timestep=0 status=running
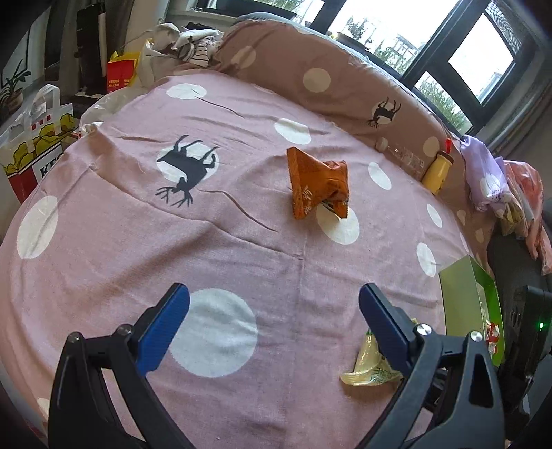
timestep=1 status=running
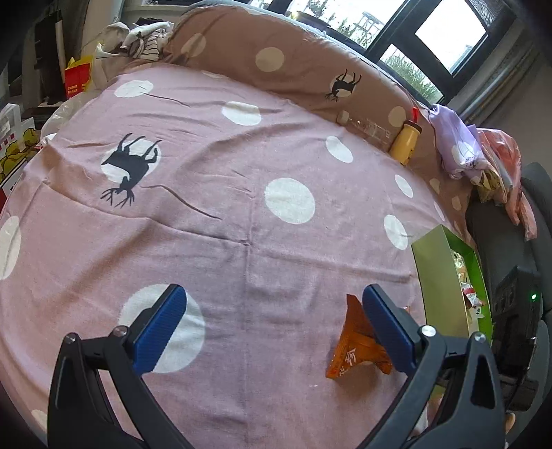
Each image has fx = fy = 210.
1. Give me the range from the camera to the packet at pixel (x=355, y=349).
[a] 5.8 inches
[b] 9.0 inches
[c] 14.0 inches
a
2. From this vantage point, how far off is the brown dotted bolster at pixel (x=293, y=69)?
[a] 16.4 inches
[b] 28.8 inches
a
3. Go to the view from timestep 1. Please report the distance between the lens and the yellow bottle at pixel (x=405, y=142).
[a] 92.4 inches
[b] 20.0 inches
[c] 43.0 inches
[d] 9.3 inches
b
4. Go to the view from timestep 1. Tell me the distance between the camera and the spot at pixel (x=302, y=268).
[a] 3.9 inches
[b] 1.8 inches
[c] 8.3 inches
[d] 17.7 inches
c
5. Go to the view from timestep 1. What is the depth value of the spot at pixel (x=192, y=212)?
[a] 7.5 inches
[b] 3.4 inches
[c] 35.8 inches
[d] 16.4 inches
a
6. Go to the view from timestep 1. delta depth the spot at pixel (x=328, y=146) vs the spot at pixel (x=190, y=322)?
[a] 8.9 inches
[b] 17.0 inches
a
